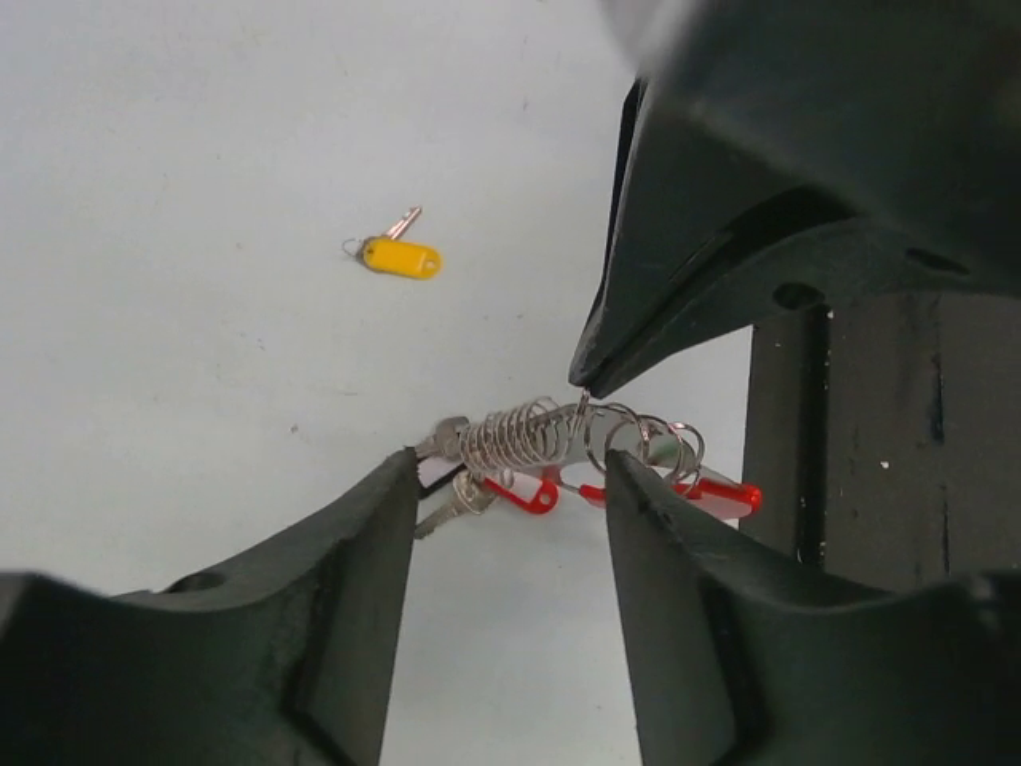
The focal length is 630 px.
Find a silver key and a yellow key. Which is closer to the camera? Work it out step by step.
Silver key: at (473, 498), depth: about 33.3 cm
Yellow key: at (385, 254), depth: about 38.3 cm
Depths: 33.3 < 38.3
Closer: silver key
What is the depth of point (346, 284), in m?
0.39
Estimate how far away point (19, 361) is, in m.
0.38
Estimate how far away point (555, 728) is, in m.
0.29
